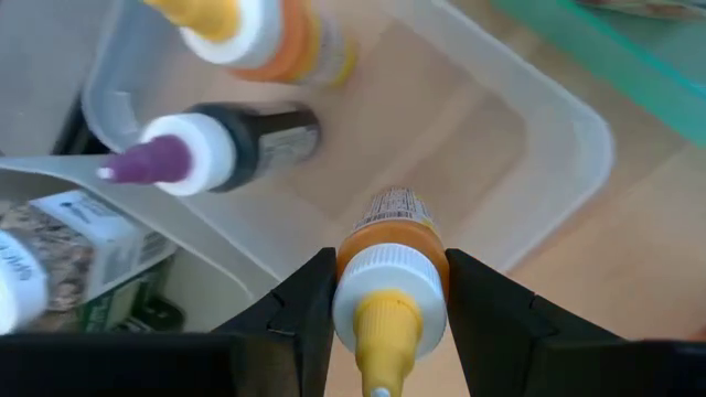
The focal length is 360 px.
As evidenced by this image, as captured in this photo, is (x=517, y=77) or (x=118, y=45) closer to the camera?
(x=118, y=45)

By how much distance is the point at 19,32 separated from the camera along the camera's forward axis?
23.4cm

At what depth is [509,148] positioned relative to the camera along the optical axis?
7.15 inches

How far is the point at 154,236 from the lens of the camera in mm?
202

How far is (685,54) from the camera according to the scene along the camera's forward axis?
0.154m

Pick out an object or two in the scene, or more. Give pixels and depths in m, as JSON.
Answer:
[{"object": "bin", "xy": [586, 132], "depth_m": 0.123}, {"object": "purple-tipped dark bottle", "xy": [221, 149], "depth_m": 0.120}, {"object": "small orange bottle", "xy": [392, 238], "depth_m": 0.098}]

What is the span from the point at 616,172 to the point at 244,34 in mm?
178

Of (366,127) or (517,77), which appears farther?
(366,127)

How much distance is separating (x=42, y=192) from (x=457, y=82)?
0.229 meters

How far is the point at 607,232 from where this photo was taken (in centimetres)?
18.1

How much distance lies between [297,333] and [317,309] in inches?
0.52

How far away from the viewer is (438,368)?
0.743 ft

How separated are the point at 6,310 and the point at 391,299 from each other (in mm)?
161

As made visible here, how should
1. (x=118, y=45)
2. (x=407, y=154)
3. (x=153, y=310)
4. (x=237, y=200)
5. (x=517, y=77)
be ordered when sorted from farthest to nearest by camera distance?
(x=153, y=310)
(x=237, y=200)
(x=407, y=154)
(x=517, y=77)
(x=118, y=45)

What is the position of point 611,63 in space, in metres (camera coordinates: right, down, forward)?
(0.116, -0.063, 0.161)

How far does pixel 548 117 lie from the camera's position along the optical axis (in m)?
0.174

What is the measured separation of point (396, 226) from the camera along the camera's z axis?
0.100 m

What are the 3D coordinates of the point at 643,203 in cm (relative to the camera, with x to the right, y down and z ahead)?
(14.1, 0.1, 17.4)
